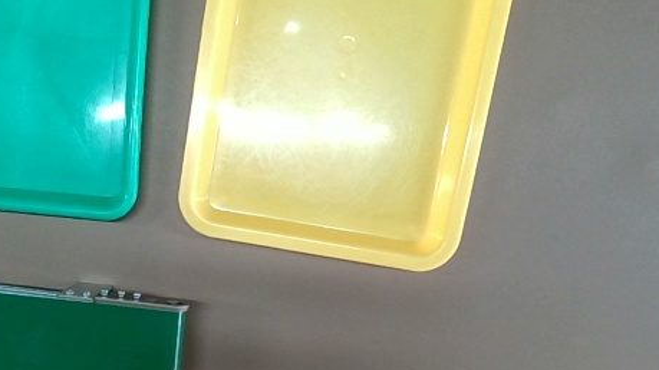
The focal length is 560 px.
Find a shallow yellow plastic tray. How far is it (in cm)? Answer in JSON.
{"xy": [353, 32], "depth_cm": 51.5}
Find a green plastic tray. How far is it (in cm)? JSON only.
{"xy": [9, 22], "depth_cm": 52.0}
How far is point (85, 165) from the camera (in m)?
0.54
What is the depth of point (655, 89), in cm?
51.8
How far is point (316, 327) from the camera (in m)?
0.56
